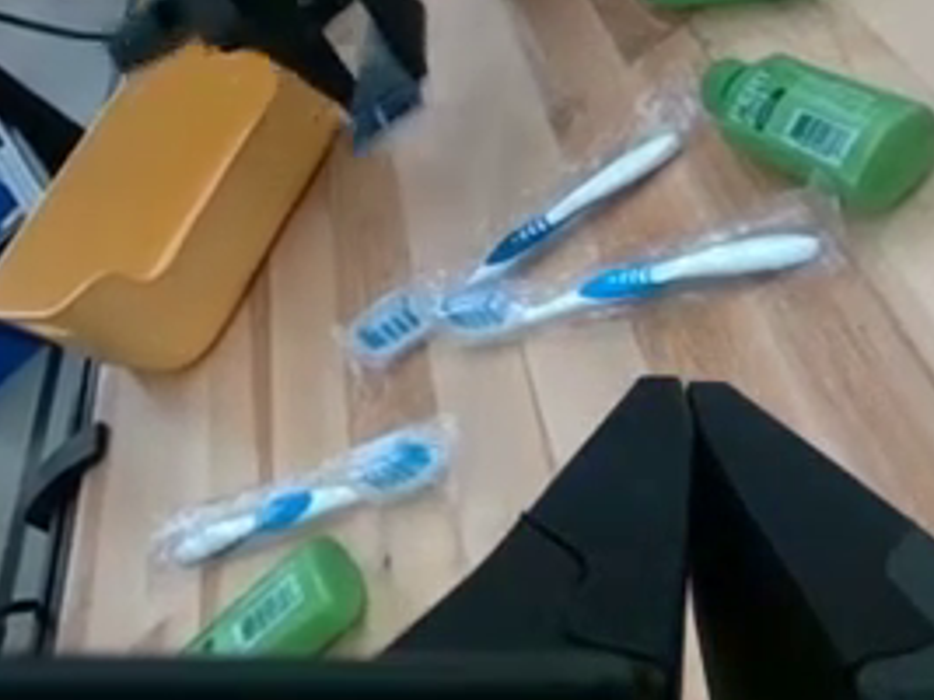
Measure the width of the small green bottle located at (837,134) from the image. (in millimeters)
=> 36
